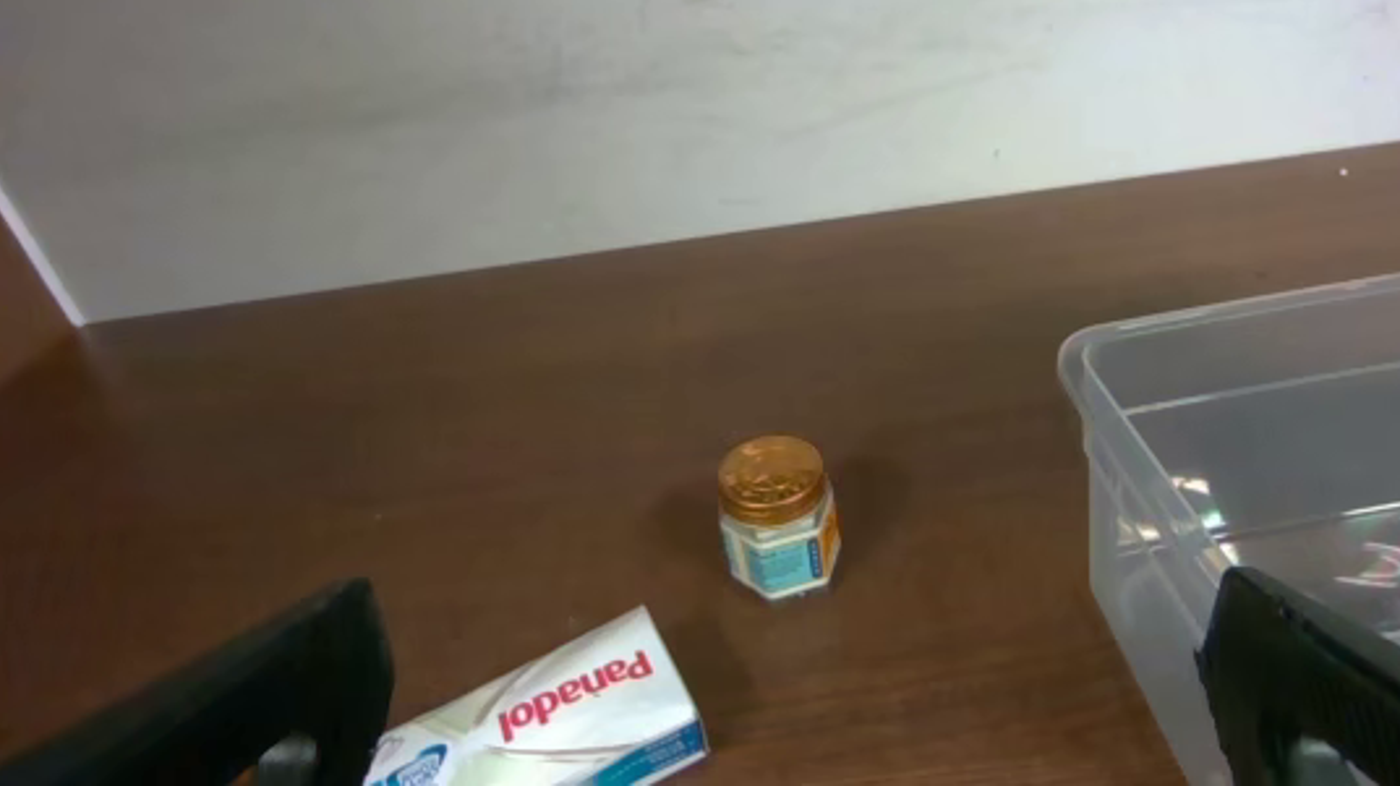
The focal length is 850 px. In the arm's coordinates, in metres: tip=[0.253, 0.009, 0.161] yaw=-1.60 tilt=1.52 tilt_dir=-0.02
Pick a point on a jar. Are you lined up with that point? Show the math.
Jar: pixel (782, 539)
Going straight down, the gripper lands: below the image
Error right in the image ~ -0.026 m
Error up in the image ~ 0.163 m
Image right, in the arm's axes = (cos(yaw), sin(yaw)) = (cos(-1.60), sin(-1.60)) = (-0.029, -1.000)
Image up, in the arm's axes = (-sin(yaw), cos(yaw)) = (1.000, -0.029)
Move = error right * image right + error up * image up = -0.026 * (-0.029, -1.000) + 0.163 * (1.000, -0.029) = (0.164, 0.021) m
Goal = tip + move = (0.253, 0.009) + (0.164, 0.021) = (0.417, 0.030) m
Length of the move = sqrt(0.164**2 + 0.021**2) = 0.165 m
Lined up (within 0.02 m)? 0.165 >= 0.02, so no
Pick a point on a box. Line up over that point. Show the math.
Box: pixel (583, 719)
Going straight down, the gripper lands: below the image
Error right in the image ~ -0.086 m
Error up in the image ~ 0.100 m
Image right, in the arm's axes = (cos(yaw), sin(yaw)) = (cos(-1.60), sin(-1.60)) = (-0.029, -1.000)
Image up, in the arm's axes = (-sin(yaw), cos(yaw)) = (1.000, -0.029)
Move = error right * image right + error up * image up = -0.086 * (-0.029, -1.000) + 0.100 * (1.000, -0.029) = (0.102, 0.083) m
Goal = tip + move = (0.253, 0.009) + (0.102, 0.083) = (0.355, 0.092) m
Length of the move = sqrt(0.102**2 + 0.083**2) = 0.132 m
Lined up to begin with (within 0.02 m)? 0.132 >= 0.02, so no
